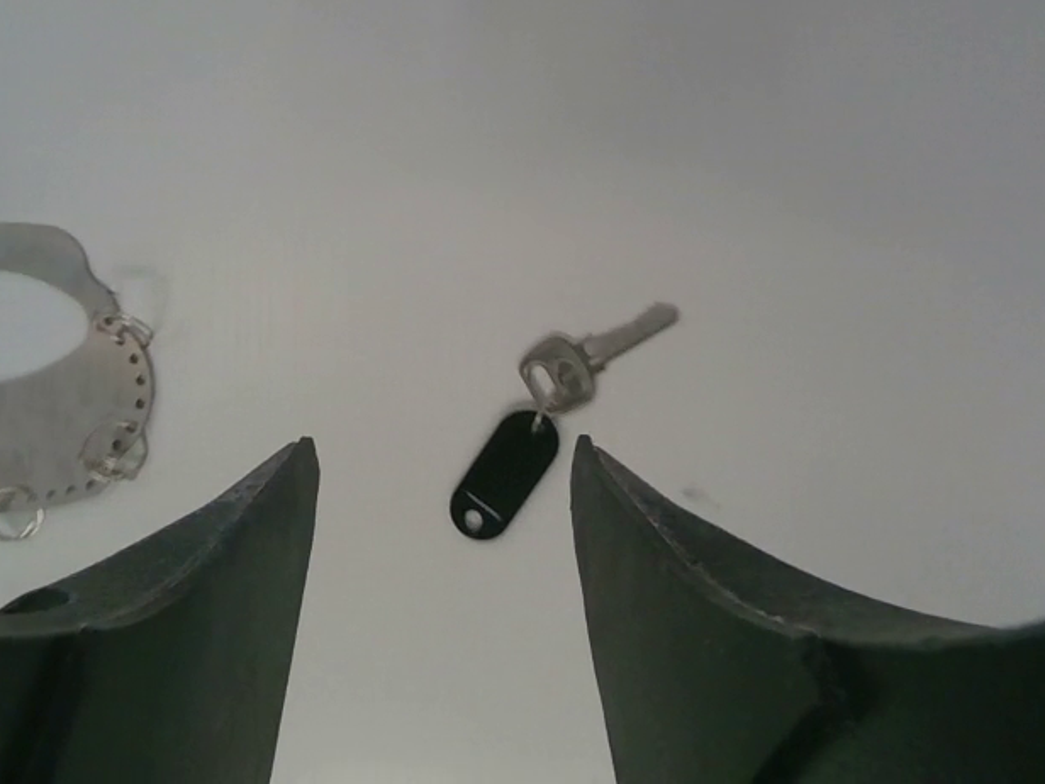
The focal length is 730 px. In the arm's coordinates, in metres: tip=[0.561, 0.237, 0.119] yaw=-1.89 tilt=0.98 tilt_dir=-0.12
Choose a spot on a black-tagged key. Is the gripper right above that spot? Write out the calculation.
Black-tagged key: at (504, 474)
Where the gripper would land: (525, 446)
Gap right in the image ≈ -0.007 m
Gap up in the image ≈ -0.010 m
Image right, in the arm's axes = (cos(yaw), sin(yaw)) = (cos(-1.89), sin(-1.89)) = (-0.314, -0.949)
Image up, in the arm's axes = (-sin(yaw), cos(yaw)) = (0.949, -0.314)
Move = gap right × image right + gap up × image up = -0.007 × (-0.314, -0.949) + (-0.010) × (0.949, -0.314) = (-0.007, 0.010) m
Goal = tip + move = (0.561, 0.237) + (-0.007, 0.010) = (0.554, 0.247) m
Distance to move = √((-0.007)² + 0.010²) = 0.012 m
Lined up (within 0.02 m)? 0.012 < 0.02, so yes
